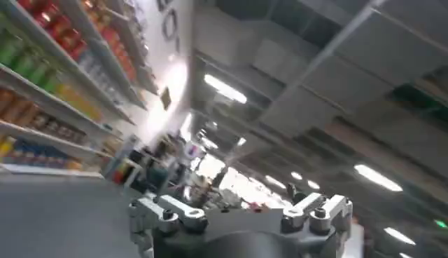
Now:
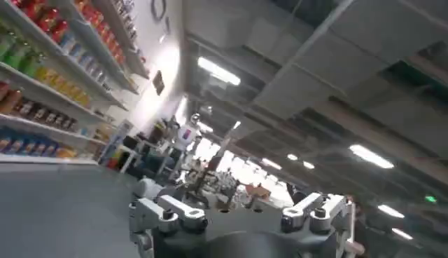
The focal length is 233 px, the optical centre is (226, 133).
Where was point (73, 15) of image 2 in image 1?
[91, 35]
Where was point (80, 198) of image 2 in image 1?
[85, 211]
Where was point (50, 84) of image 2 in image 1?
[64, 99]
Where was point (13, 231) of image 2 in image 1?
[21, 243]
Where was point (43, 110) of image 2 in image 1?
[56, 123]
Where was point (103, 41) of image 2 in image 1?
[117, 59]
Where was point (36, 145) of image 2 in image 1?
[47, 157]
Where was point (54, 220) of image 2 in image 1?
[60, 233]
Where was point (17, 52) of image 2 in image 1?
[38, 69]
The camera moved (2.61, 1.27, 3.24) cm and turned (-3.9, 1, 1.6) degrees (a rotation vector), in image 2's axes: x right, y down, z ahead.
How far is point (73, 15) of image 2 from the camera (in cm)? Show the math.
Match in image 1: (91, 35)
Lens distortion: small
Without the rotation = (91, 35) rotated by (3.9, -1, -1.6) degrees = (78, 19)
Shift in x = 78 - 73 = 5 px, too small to triangulate
Depth by eye ≈ 177.3 cm
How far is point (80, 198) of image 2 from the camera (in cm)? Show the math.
Match in image 1: (85, 211)
Lens distortion: small
Without the rotation = (85, 211) rotated by (3.9, -1, -1.6) degrees = (84, 198)
Shift in x = 84 - 80 = 4 px, too small to triangulate
Depth by eye ≈ 228.5 cm
